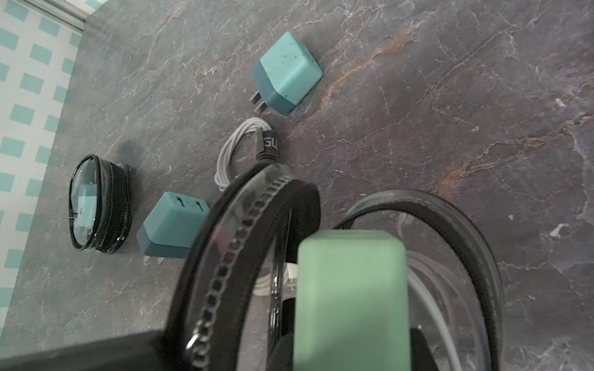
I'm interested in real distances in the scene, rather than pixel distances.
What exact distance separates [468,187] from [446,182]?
0.041 feet

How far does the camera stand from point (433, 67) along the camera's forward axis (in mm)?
196

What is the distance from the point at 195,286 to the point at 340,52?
21.4 cm

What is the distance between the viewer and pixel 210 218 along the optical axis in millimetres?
87

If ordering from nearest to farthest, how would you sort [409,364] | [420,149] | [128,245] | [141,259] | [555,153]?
[409,364]
[555,153]
[420,149]
[141,259]
[128,245]

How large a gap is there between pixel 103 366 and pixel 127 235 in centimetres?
35.8

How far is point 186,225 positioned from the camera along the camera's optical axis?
0.950ft

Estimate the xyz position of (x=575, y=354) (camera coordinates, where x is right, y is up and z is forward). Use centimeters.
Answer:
(11.9, -6.8, 12.8)

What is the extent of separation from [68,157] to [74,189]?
18.7 cm

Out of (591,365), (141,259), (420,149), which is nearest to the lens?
(591,365)

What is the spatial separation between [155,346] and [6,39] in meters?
0.834

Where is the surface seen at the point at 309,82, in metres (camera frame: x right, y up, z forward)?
(0.011, 0.074, 0.251)

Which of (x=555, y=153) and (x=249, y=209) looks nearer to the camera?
(x=249, y=209)

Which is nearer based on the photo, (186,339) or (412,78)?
(186,339)

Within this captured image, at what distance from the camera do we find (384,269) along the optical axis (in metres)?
0.074

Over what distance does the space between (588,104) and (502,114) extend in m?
0.038

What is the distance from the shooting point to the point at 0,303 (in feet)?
2.127

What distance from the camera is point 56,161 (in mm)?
607

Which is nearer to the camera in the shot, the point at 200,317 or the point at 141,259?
the point at 200,317

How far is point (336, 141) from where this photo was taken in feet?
0.769

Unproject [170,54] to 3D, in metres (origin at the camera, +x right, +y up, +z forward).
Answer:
(-0.154, 0.153, 0.431)

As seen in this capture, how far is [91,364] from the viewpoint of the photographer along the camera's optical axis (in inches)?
2.86

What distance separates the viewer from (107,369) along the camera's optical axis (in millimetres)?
72
